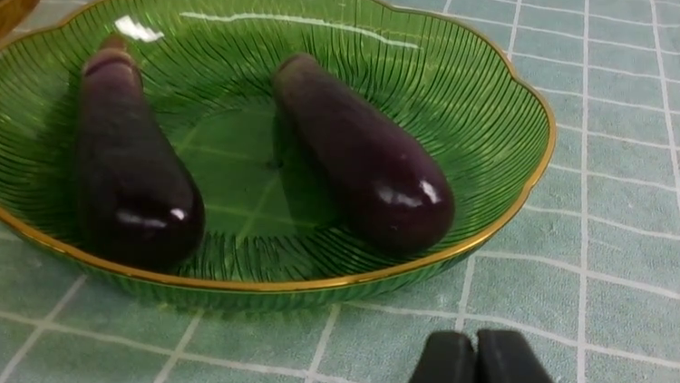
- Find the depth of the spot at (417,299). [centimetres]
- roughly 32.9 cm
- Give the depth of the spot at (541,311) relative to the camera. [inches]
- roughly 12.8 in
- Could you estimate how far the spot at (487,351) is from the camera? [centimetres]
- roughly 10.6 cm
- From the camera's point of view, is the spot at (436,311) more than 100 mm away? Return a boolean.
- true
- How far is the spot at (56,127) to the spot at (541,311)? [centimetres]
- roughly 23.0 cm
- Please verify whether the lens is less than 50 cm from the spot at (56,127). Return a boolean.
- true
